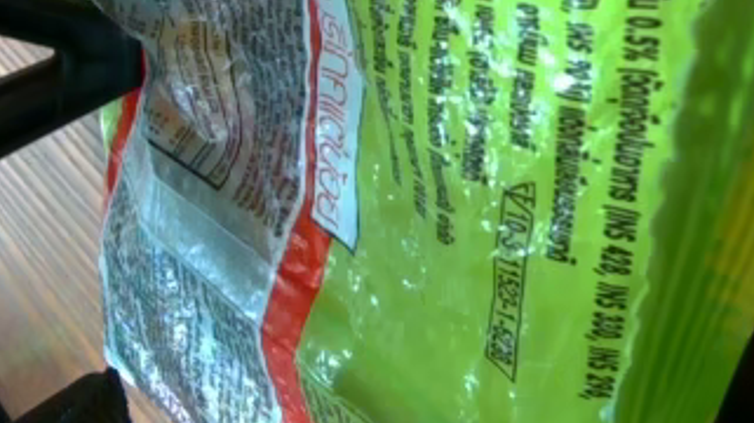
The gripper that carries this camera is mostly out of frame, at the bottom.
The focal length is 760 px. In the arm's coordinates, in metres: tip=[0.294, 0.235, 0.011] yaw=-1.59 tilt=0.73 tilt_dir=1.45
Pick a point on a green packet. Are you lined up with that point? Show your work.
Green packet: at (501, 15)
Going straight down, the gripper lands at: (396, 410)
Gap right in the image ≈ 0.013 m
Gap up in the image ≈ 0.052 m
Image right, in the arm's axes = (cos(yaw), sin(yaw)) = (cos(-1.59), sin(-1.59)) = (-0.019, -1.000)
Image up, in the arm's axes = (-sin(yaw), cos(yaw)) = (1.000, -0.019)
Move = gap right * image right + gap up * image up = 0.013 * (-0.019, -1.000) + 0.052 * (1.000, -0.019) = (0.052, -0.014) m
Target = tip + move = (0.294, 0.235) + (0.052, -0.014) = (0.346, 0.221) m
Distance to move = sqrt(0.052^2 + (-0.014)^2) = 0.054 m
Lined up (within 0.02 m)? 0.054 >= 0.02, so no
